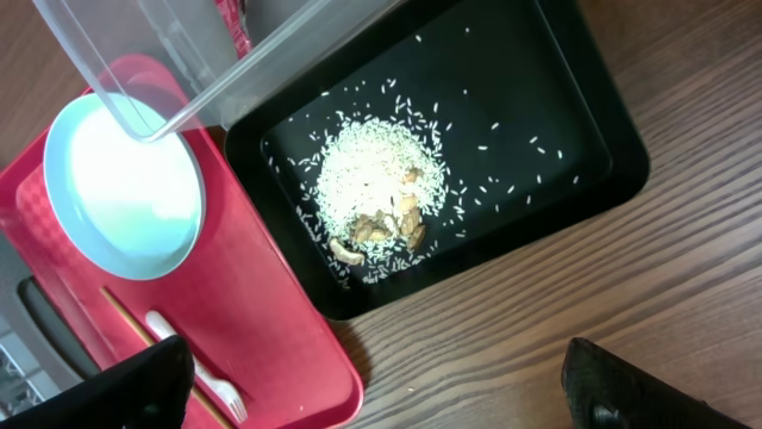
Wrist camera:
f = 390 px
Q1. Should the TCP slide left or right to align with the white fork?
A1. Left

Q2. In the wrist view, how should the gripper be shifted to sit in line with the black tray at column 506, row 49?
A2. Right: 9.2 cm / up: 6.3 cm

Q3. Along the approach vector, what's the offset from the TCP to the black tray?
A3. About 23.2 cm

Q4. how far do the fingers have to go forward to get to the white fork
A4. About 23.1 cm

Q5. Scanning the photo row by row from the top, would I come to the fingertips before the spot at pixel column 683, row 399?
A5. Yes

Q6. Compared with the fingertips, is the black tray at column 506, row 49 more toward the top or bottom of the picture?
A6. Top

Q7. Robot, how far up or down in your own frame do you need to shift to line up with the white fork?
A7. Down: 28.0 cm

